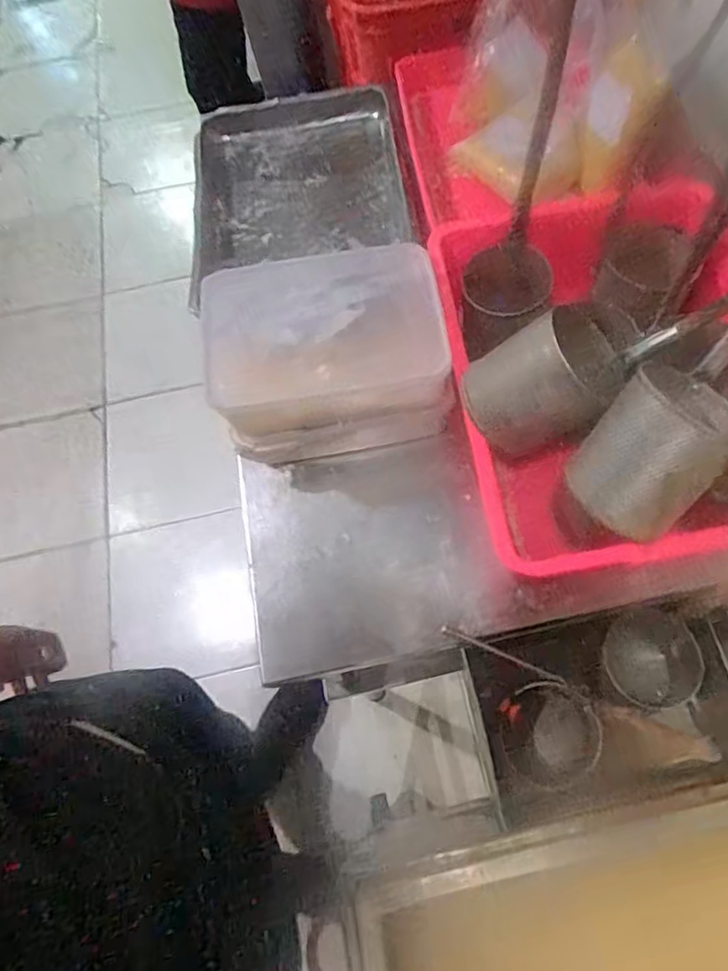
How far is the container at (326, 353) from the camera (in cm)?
67.0
